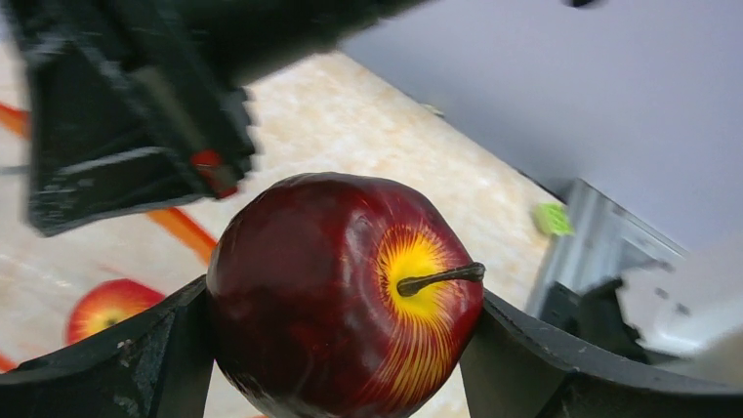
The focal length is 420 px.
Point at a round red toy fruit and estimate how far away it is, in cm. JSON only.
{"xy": [345, 277], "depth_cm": 8.9}
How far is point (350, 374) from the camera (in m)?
0.089
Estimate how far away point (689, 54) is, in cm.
48.4
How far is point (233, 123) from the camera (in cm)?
12.5
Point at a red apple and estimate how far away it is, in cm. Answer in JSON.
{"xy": [120, 298], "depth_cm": 33.1}
